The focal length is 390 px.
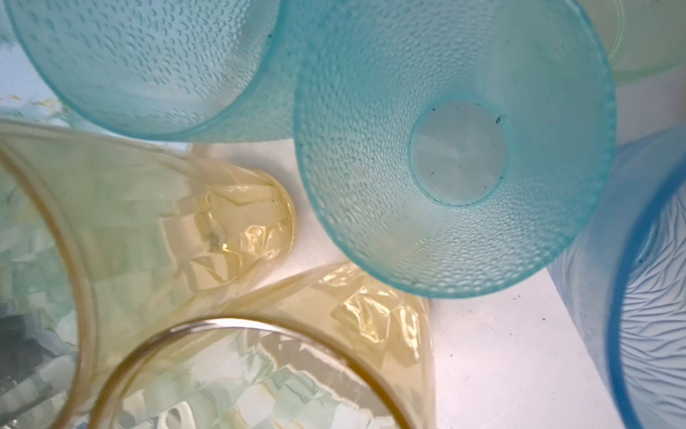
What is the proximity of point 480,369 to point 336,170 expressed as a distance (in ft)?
0.53

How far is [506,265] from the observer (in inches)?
3.71

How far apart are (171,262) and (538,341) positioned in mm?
179

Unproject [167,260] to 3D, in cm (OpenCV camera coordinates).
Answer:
(-5.0, 1.3, 12.8)

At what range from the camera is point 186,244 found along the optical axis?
140 millimetres

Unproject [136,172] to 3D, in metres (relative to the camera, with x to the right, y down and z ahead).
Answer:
(-0.057, -0.011, 0.129)

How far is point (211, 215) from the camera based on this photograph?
0.16 m

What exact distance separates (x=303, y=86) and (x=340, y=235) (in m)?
0.04

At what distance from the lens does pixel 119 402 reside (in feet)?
0.35

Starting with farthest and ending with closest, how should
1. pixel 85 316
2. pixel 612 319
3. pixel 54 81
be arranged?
pixel 54 81 → pixel 85 316 → pixel 612 319

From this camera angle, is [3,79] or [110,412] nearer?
[110,412]

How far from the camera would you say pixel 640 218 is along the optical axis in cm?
6.1

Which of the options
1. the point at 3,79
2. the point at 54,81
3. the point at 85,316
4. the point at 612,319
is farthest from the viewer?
the point at 3,79

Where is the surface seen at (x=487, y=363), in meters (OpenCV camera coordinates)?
(0.083, 0.080, 0.207)

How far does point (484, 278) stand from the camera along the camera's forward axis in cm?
9.6

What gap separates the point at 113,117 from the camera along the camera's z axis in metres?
0.12

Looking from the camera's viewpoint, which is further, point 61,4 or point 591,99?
point 61,4

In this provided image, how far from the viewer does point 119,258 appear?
0.359 ft

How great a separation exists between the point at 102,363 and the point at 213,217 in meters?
0.06

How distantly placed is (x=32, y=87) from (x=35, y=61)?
0.19m

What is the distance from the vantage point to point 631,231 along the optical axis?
62 millimetres

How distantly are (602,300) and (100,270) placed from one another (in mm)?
109
